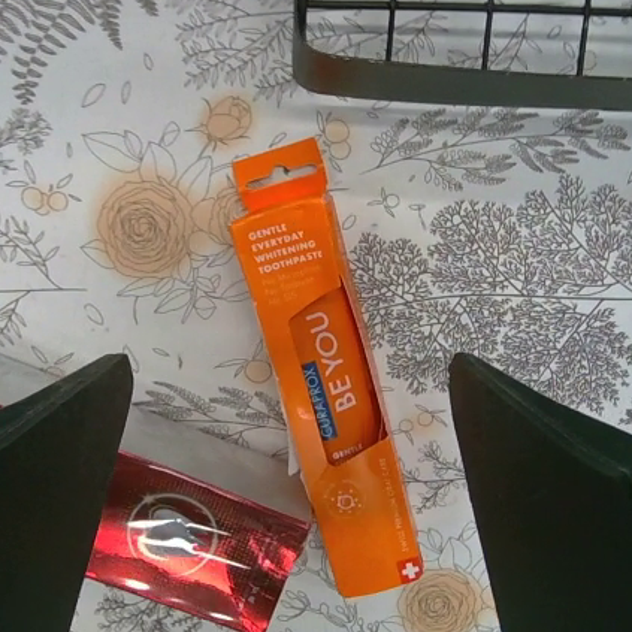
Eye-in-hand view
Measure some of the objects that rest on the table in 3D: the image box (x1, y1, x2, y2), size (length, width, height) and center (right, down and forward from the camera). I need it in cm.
- orange toothpaste box: [232, 139, 423, 596], [17.9, 3.9, 3.4], [0.4, 2.1, 24.0] cm

